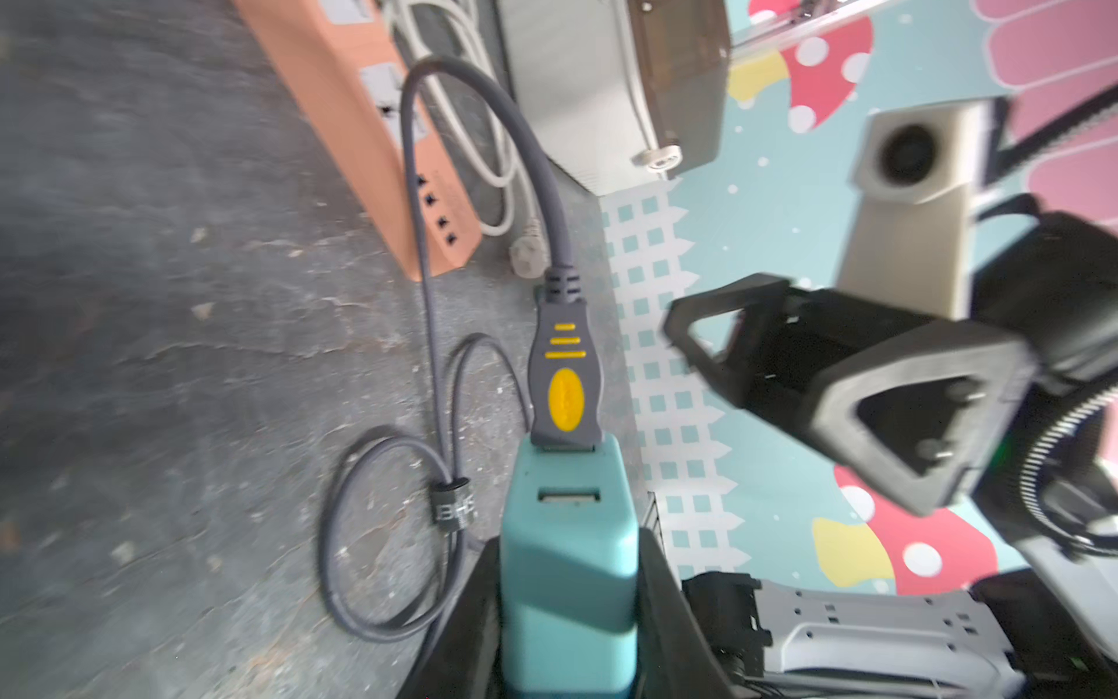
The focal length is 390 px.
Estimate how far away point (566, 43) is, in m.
0.39
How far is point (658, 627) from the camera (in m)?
0.06
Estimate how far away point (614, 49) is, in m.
0.37
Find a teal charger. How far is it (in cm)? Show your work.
Position in the image: (568, 525)
Endpoints: (500, 566), (637, 566)
Size in pixels = 637 - 500 = 137 px
True size ≈ 2.4 cm
Depth = focal length * true size / size in pixels = 390 * 2.4 / 137 = 6.8 cm
